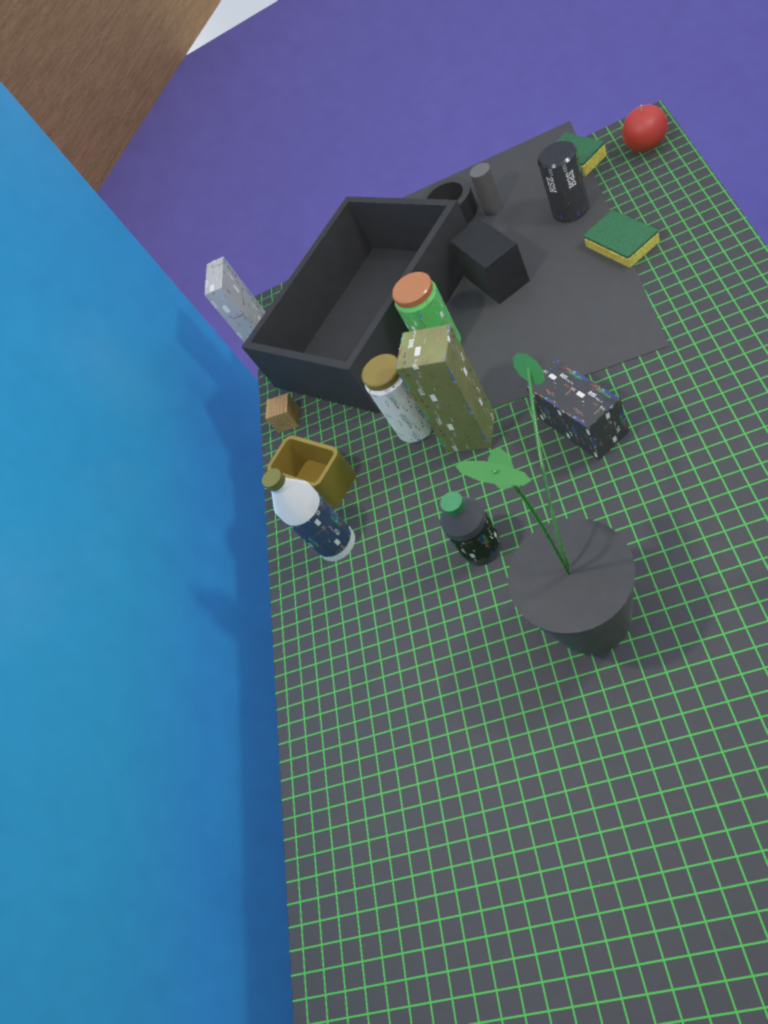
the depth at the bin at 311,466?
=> About 129 cm
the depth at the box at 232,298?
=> About 139 cm
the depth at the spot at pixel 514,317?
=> About 127 cm
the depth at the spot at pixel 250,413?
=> About 172 cm
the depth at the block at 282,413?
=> About 133 cm
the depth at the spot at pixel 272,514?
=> About 128 cm
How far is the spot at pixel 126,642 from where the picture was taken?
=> About 103 cm
